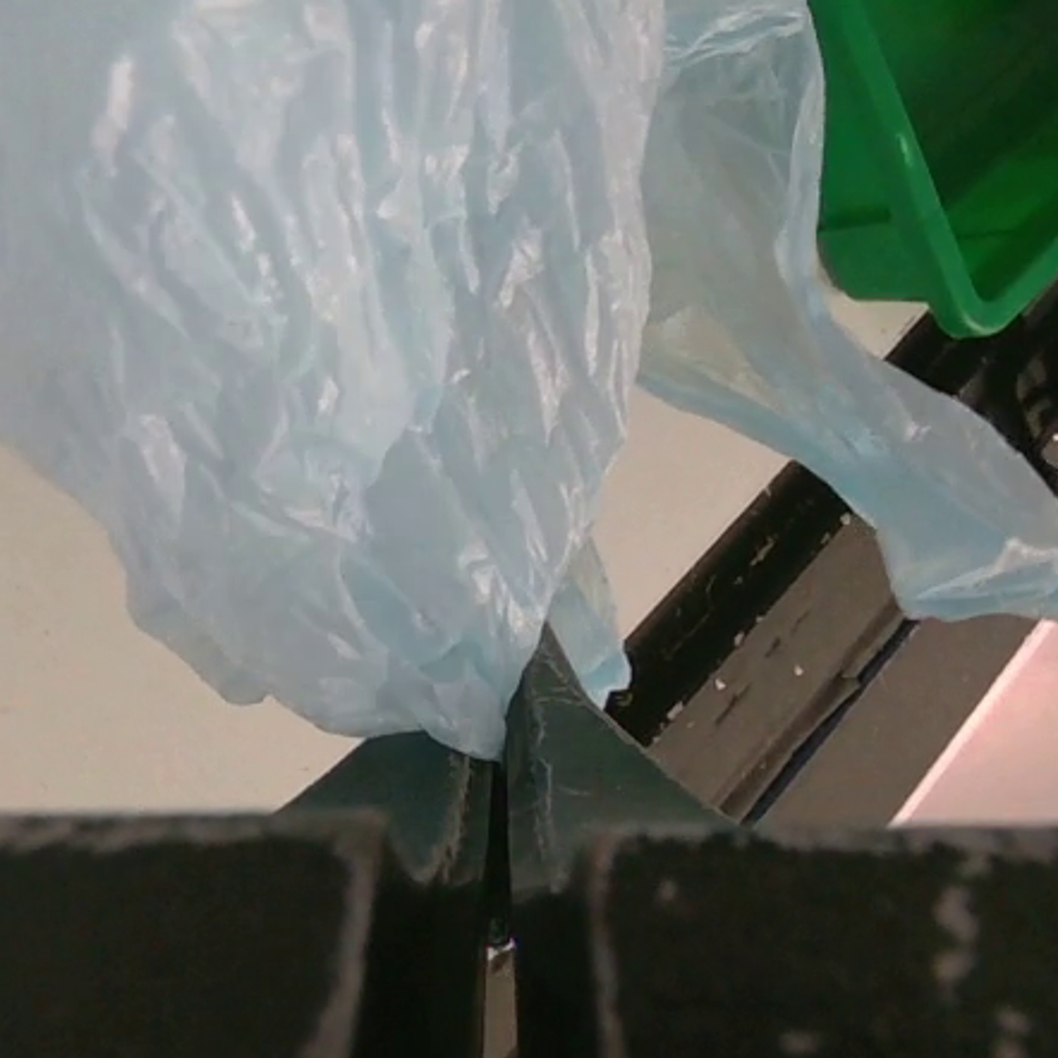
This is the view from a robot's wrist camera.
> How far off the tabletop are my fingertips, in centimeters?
15.5 cm
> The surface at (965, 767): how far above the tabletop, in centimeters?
0.0 cm
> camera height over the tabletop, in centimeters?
28.4 cm
